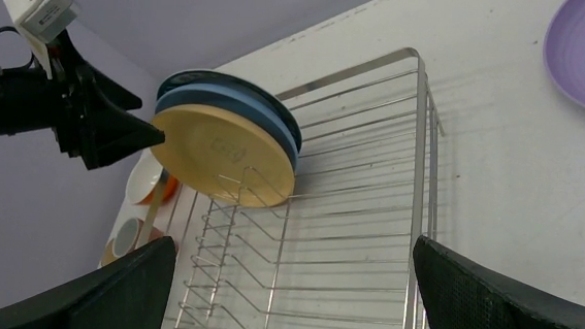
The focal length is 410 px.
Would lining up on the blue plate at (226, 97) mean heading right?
No
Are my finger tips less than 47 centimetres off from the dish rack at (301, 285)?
Yes
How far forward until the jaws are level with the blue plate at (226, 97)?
27.5 centimetres
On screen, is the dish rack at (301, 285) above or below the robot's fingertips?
Below
